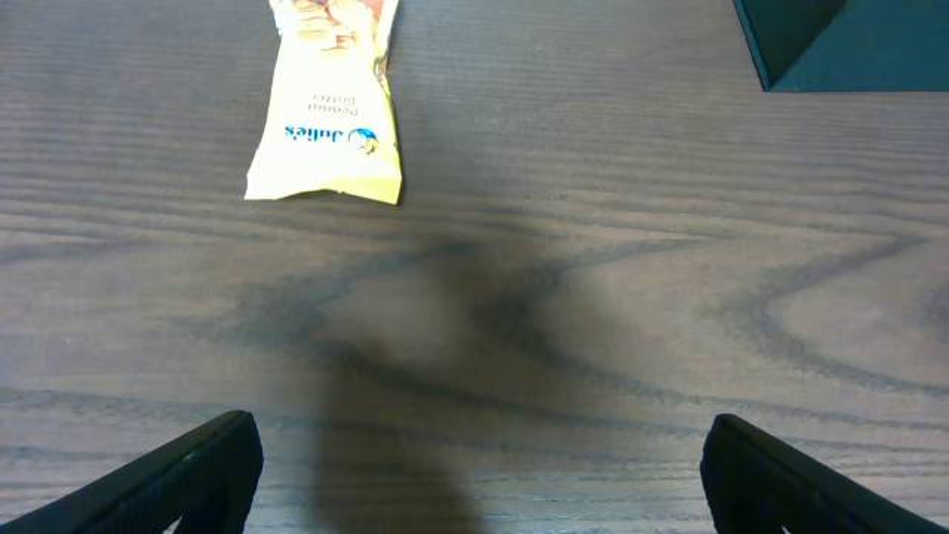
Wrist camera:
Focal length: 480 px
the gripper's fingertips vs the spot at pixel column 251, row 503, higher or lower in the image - higher
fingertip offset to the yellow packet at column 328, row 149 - 0.064 metres left / 0.027 metres up / 0.137 metres forward
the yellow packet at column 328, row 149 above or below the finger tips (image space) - above
